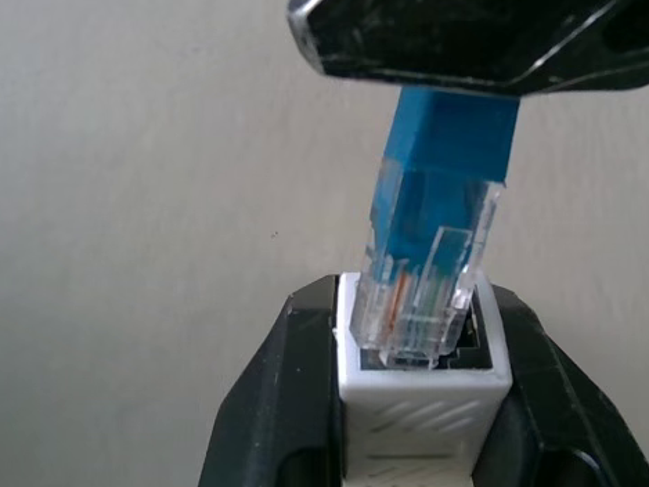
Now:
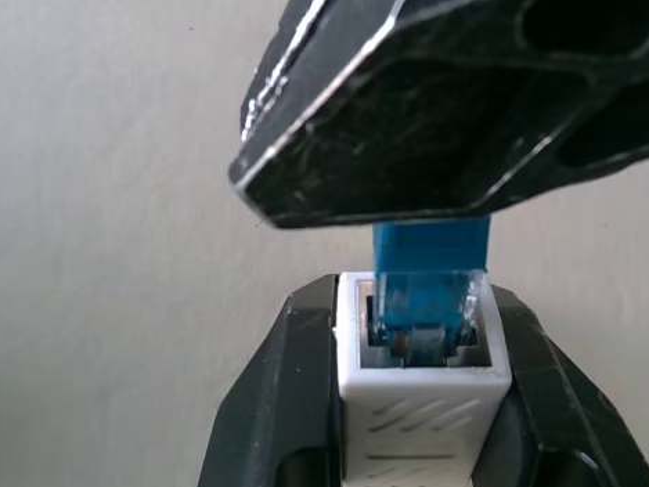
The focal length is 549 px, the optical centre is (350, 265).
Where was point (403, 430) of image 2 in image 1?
on the gripper
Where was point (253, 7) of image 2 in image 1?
[255, 33]
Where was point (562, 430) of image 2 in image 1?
on the gripper
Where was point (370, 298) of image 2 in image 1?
on the gripper
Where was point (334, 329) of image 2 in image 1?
on the gripper
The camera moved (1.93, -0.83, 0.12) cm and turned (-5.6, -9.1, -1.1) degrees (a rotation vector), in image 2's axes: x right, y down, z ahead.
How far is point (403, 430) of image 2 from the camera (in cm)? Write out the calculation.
Same point in image 1: it moves with the camera, so can't triangulate
Estimated depth ≈ 7.2 cm
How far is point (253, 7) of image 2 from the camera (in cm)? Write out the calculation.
Same point in image 1: (255, 33)
Lens distortion: small
Corrected for the turn = (255, 33) rotated by (5.6, 9.1, 1.1) degrees = (346, -30)
Shift in x = 346 - 253 = 93 px
Pixels from centre = 346 - 350 = -4 px
Depth = (focal length · move right - pixels from centre · move ahead) / shift = (549 · 1.93 - (-4) · 0.12) / 93 = (1059.57 - (-0.48)) / 93 = 1060.05 / 93 = 11.4 cm
